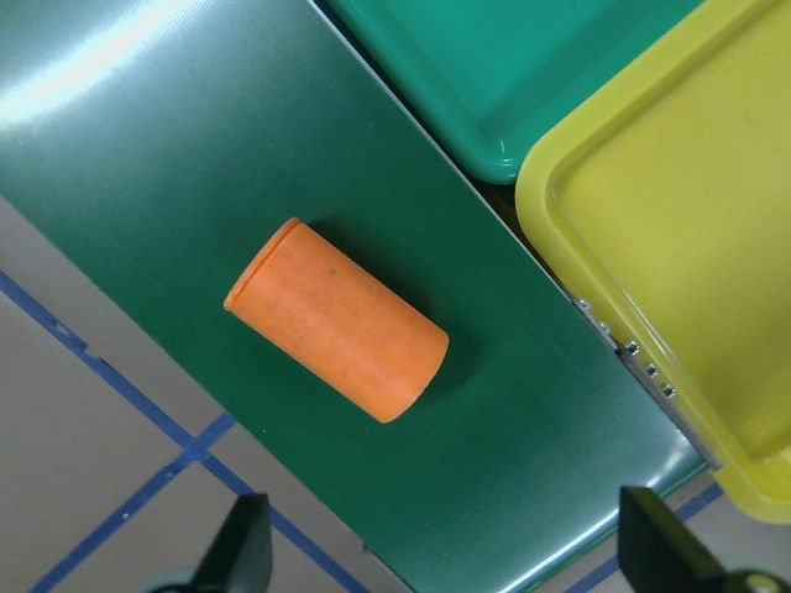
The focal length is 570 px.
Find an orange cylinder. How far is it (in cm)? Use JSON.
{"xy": [303, 295], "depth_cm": 21.7}
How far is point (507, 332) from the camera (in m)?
0.253
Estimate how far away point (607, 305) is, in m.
0.291
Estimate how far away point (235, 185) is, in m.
0.239
